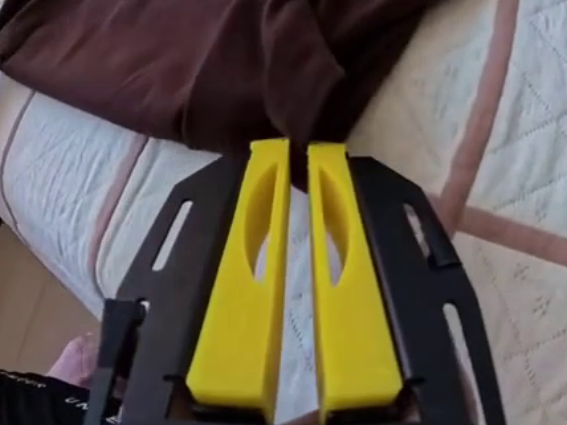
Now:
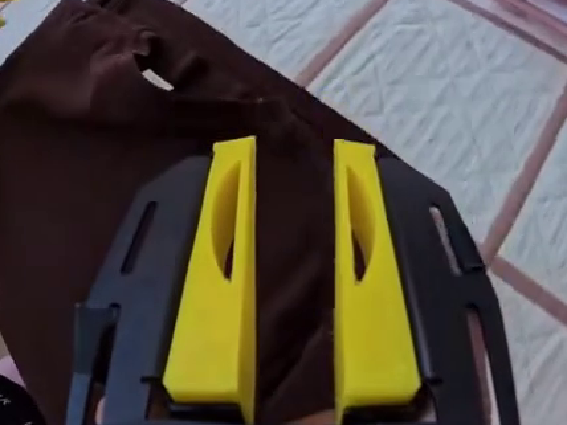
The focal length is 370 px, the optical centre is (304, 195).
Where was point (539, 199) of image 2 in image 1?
out of view
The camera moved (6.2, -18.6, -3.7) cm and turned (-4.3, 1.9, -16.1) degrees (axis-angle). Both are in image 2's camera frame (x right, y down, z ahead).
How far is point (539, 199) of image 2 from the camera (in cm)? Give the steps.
Same point in image 1: out of view, so can't triangulate
Estimated depth ≈ 24.0 cm
